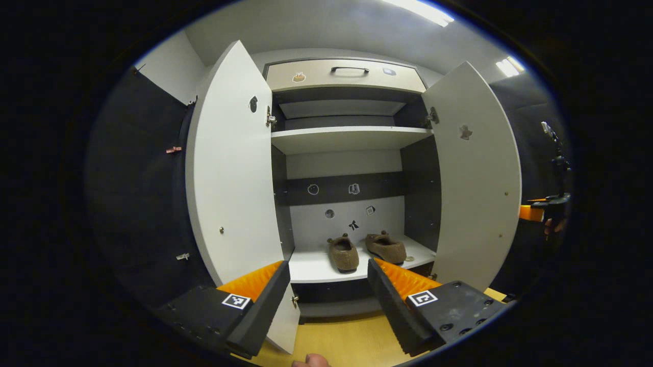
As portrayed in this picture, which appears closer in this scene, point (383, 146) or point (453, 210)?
point (453, 210)

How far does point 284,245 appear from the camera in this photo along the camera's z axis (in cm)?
47.5

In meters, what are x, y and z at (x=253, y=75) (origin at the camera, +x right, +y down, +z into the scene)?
(-0.153, -0.264, 0.238)

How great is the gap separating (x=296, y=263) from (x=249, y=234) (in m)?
0.320

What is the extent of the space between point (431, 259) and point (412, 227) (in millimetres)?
214

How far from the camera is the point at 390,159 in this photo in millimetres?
672

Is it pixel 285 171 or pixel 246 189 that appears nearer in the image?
pixel 246 189

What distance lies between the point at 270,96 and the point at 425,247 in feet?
2.456

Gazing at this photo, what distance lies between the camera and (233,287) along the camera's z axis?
78 mm

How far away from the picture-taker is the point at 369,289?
505 mm

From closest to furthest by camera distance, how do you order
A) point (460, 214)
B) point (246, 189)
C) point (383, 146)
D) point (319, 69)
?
1. point (246, 189)
2. point (460, 214)
3. point (319, 69)
4. point (383, 146)

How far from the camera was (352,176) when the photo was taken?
66.0 centimetres

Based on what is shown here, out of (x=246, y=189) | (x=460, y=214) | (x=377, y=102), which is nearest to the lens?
(x=246, y=189)

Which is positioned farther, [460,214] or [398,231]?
[398,231]

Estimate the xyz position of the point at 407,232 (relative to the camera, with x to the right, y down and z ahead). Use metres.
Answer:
(0.354, 0.229, 0.622)

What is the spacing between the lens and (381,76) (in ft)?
1.248

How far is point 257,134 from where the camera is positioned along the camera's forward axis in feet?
0.980

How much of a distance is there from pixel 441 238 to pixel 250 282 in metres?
0.502

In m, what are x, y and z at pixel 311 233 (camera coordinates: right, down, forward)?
(-0.061, 0.225, 0.646)

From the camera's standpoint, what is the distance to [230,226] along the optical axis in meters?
0.182

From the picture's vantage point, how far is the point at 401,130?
41.6 centimetres

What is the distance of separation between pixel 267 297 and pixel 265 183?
0.964ft

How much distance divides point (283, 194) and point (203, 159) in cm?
42.8
